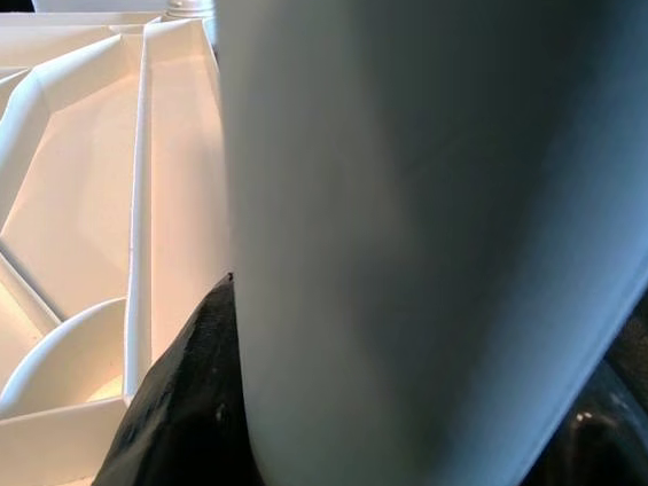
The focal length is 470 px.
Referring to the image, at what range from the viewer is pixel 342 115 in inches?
1.91

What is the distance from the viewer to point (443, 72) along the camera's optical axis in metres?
0.044

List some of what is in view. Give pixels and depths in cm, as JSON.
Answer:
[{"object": "leg", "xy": [436, 191], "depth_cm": 4.8}]

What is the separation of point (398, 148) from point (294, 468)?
42mm

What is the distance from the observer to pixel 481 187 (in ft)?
0.156

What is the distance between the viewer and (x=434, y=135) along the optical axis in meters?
0.046

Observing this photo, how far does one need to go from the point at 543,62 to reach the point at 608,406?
0.047 m

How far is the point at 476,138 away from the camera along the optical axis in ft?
0.149

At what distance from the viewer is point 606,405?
63 mm

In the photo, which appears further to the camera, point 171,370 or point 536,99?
point 171,370

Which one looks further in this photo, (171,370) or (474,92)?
(171,370)

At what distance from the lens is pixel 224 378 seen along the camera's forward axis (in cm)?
6.2

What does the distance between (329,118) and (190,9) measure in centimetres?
36.4

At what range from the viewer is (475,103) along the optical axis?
0.145ft

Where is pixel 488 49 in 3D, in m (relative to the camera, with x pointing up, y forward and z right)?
(0.018, 0.042, 0.015)

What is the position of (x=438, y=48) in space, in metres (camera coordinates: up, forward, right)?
(0.018, 0.043, 0.011)
